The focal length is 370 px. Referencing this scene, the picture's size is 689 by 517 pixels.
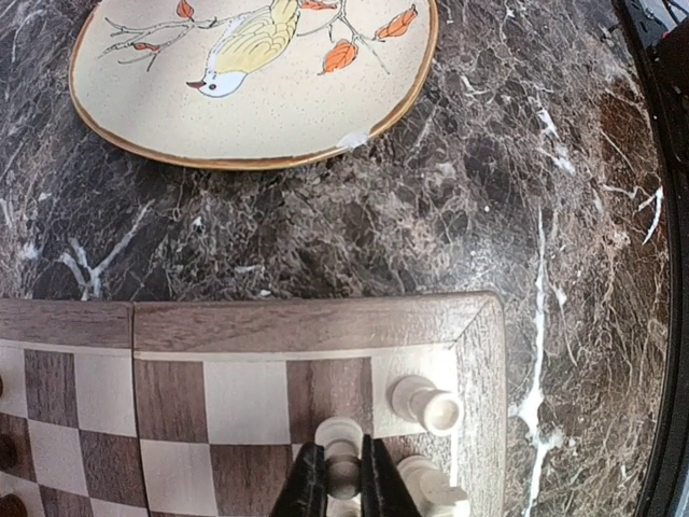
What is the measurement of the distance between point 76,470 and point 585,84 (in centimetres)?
36.0

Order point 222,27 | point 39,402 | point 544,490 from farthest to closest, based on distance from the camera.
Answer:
point 222,27, point 544,490, point 39,402

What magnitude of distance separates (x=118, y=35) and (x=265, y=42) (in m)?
0.089

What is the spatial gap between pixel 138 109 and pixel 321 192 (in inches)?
3.89

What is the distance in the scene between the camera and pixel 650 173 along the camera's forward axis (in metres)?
0.188

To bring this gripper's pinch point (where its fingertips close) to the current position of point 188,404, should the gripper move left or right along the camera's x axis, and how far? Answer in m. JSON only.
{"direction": "left", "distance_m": 0.055}

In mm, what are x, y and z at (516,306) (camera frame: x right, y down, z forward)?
(87, 22, 162)

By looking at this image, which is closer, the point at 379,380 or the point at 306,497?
the point at 306,497

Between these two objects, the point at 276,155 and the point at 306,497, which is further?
the point at 276,155

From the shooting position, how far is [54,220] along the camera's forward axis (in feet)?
0.500

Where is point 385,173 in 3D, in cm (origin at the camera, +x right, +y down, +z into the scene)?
(2.4, -4.0, 17.0)

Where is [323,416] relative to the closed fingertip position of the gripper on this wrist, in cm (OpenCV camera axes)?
(-0.6, 0.1, 3.0)

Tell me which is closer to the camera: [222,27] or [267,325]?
[267,325]

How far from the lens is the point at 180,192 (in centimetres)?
16.1

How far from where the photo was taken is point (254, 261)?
157 millimetres

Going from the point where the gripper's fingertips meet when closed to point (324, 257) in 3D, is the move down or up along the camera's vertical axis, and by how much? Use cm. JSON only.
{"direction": "up", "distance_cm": 5.5}

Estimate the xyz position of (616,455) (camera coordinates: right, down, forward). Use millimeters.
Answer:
(163, 113, 150)

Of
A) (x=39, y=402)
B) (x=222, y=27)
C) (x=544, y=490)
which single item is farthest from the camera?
(x=222, y=27)

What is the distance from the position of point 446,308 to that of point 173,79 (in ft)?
0.548

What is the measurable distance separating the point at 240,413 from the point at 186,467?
32 mm

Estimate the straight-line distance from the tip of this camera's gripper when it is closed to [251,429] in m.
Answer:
0.042

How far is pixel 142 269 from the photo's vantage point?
15.2 centimetres

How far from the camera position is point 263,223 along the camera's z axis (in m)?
0.161

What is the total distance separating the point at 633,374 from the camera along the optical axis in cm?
16.0

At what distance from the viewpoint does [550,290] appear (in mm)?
165

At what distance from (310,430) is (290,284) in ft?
0.202

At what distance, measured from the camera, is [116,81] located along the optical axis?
0.154 metres
